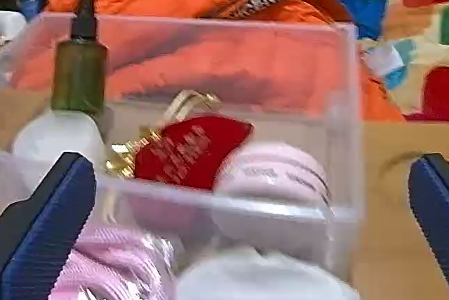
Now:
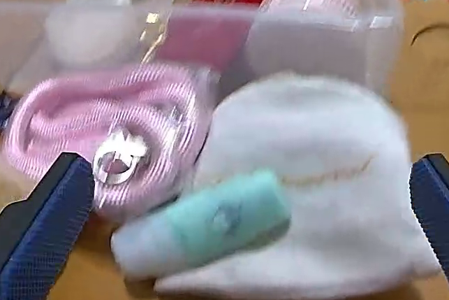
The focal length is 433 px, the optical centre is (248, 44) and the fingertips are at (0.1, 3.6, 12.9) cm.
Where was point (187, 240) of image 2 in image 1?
out of view
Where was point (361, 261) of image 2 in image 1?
out of view
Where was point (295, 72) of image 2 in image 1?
[257, 249]
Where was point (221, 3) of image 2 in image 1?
[184, 169]
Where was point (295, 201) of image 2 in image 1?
out of view
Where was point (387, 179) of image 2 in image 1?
out of view
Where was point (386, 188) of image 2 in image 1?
out of view
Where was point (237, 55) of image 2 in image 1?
[201, 218]
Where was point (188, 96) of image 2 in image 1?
[153, 270]
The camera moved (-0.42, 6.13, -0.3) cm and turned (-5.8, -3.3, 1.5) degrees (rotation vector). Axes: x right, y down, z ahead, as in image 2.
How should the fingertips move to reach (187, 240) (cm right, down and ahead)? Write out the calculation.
In image 1: out of view, so can't triangulate
Depth by eye ≈ 14.8 cm
Right of the camera ≈ -2.3 cm
Down from the camera ≈ 7.2 cm
From the fingertips = (right, down, depth) - fingertips = (-2.3, 7.2, 14.8) - (0.1, 3.6, 12.9) = (-2.4, 3.6, 1.9) cm
Is that point where the fingertips would close? no
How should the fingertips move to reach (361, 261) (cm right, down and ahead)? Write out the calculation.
In image 1: out of view, so can't triangulate
Depth by eye ≈ 13.6 cm
Right of the camera ≈ 4.0 cm
Down from the camera ≈ 7.7 cm
From the fingertips = (right, down, depth) - fingertips = (4.0, 7.7, 13.6) - (0.1, 3.6, 12.9) = (3.9, 4.1, 0.7) cm
Is that point where the fingertips would close? no
